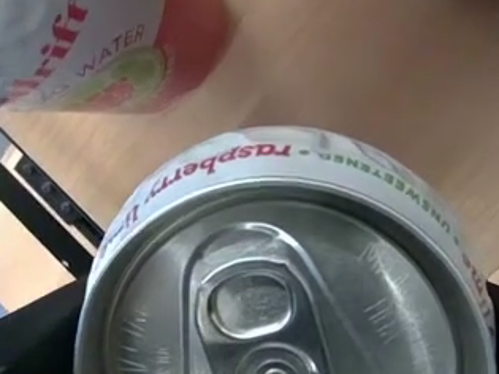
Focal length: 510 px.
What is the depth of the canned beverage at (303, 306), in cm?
7.7
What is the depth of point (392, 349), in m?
0.077
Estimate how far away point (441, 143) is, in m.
0.172
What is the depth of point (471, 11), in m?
0.162
